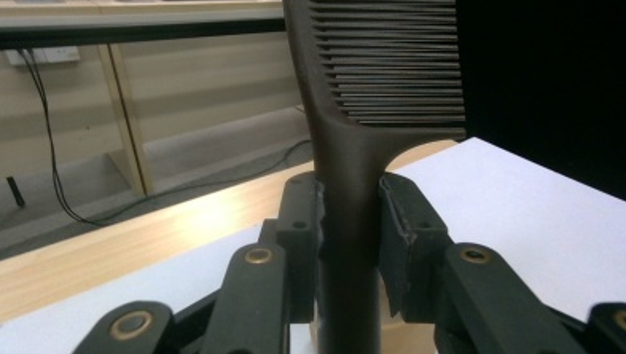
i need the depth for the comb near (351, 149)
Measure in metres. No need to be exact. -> about 0.09 metres
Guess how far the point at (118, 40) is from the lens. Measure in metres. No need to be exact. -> about 0.82 metres
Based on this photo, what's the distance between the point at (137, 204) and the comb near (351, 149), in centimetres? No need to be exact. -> about 155 centimetres
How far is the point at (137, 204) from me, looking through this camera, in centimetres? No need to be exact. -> about 144 centimetres
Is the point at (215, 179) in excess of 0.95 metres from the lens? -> yes
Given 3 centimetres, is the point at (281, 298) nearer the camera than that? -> no
